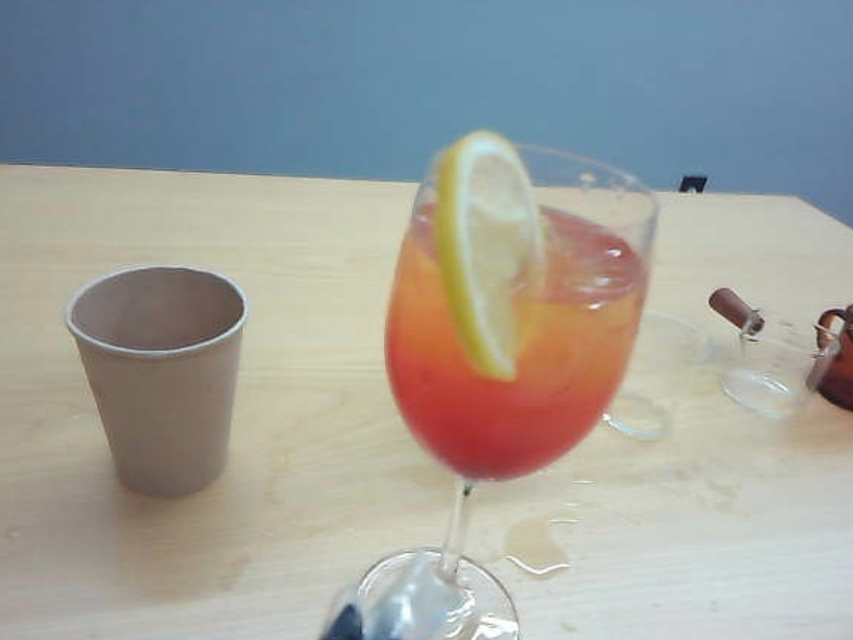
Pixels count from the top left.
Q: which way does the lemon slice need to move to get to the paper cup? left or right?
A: Left
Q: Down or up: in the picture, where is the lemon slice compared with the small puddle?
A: Up
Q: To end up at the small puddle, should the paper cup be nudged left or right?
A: Right
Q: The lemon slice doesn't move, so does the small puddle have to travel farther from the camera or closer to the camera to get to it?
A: Closer
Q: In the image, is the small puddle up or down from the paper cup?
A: Down
